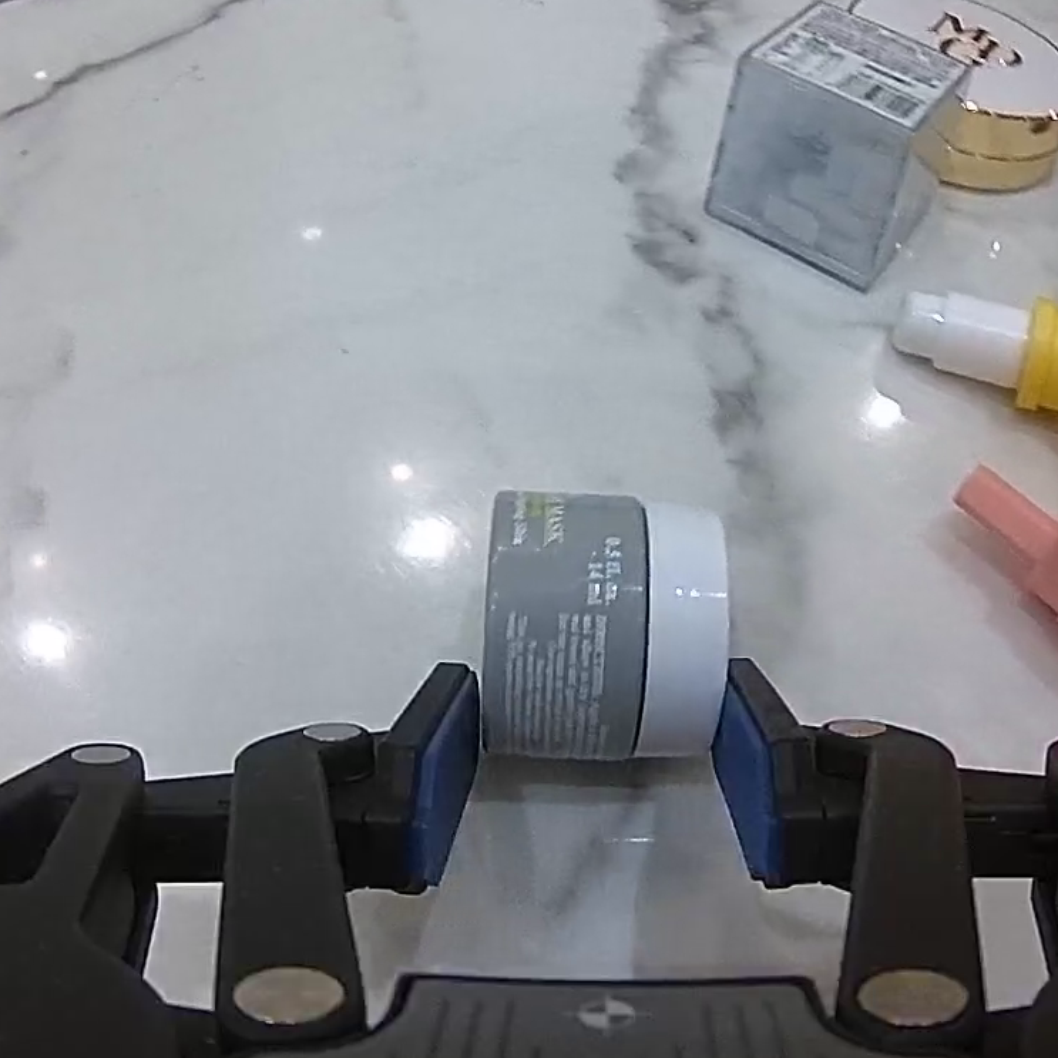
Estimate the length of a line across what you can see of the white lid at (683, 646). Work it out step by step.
Physical span: about 3.5 cm
Edge pixels: (679, 755), (689, 508)
Span in pixels = sqrt((689 - 679)^2 + (755 - 508)^2) = 247 px
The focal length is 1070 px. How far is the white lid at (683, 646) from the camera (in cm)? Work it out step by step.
Depth = focal length * physical span / span in pixels = 1070 * 3.5 / 247 = 15.2 cm
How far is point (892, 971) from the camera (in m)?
0.063
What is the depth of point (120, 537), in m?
0.186
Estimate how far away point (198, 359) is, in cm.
21.5
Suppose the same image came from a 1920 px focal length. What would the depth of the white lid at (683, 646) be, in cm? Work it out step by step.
Depth = focal length * physical span / span in pixels = 1920 * 3.5 / 247 = 27.2 cm
